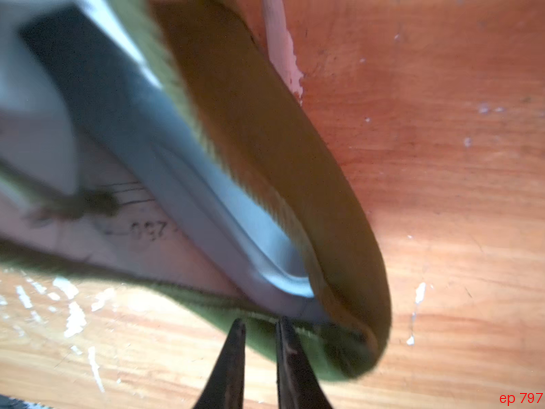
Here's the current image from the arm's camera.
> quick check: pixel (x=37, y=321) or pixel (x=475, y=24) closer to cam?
pixel (x=475, y=24)
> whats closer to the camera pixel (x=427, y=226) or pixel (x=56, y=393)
pixel (x=427, y=226)
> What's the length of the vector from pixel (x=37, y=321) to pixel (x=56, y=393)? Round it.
0.08 m
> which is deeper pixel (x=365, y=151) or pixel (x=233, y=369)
pixel (x=365, y=151)
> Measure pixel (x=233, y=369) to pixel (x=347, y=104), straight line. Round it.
0.12 m
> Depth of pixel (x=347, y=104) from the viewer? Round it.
0.12 m
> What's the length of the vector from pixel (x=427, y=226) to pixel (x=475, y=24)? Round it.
0.09 m
